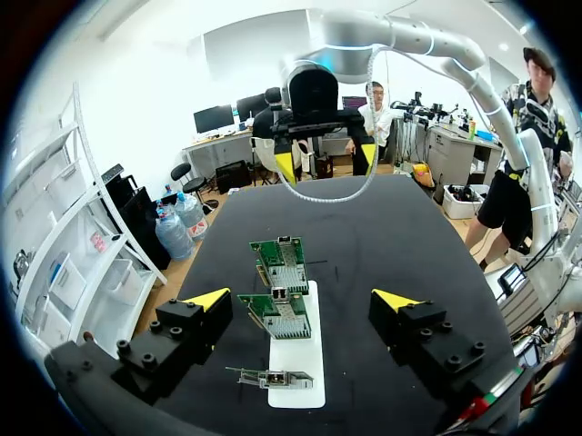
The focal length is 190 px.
Question: What depth would a depth sensor at the camera report for point 175,252? (in cm) A rough figure will do.
Answer: Somewhere near 144 centimeters.

Question: Straight-line distance, point 385,202 to point 175,252? (in cm) A rough figure will do.
Answer: Approximately 168 centimeters.

Question: What's the depth of point 445,170 in this frame? (in cm) A rough figure will do.
Answer: Looks like 144 centimeters.

Question: Please give distance of point 204,298 from point 440,177. (in cm) A rough figure will do.
Answer: They're about 212 centimeters apart.

Question: how far away is point 229,339 from the camera in this shot
(in cm) A rough figure will do.
Answer: Point 229,339 sits about 27 centimeters away.

